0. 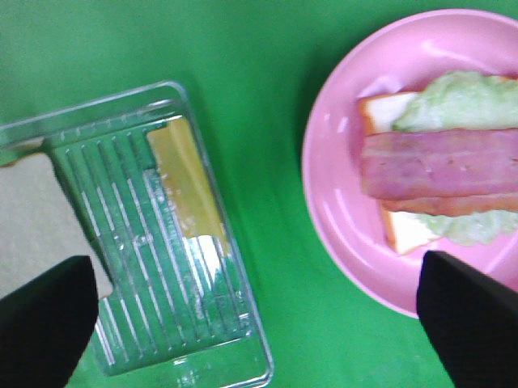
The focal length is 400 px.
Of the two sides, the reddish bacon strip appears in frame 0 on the right.
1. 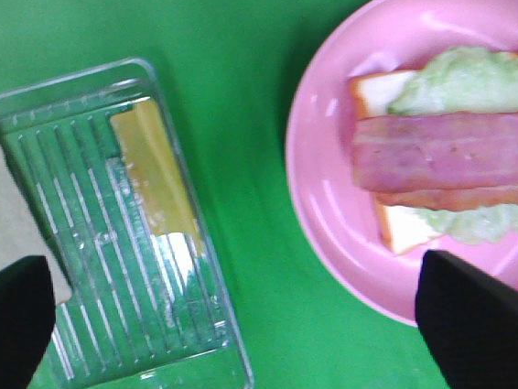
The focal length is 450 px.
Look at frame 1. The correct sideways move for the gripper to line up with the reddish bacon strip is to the right.
